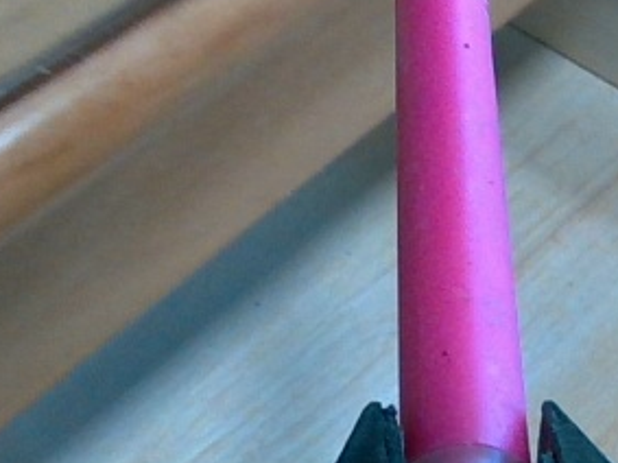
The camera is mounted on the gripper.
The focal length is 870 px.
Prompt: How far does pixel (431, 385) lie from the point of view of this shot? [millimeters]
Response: 102 millimeters

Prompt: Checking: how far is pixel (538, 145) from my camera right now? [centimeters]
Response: 40.2 centimeters

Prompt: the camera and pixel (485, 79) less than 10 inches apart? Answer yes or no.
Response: yes

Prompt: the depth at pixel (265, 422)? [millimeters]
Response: 333 millimeters

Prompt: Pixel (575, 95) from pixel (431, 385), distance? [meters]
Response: 0.346 meters

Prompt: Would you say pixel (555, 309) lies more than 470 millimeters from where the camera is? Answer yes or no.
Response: no

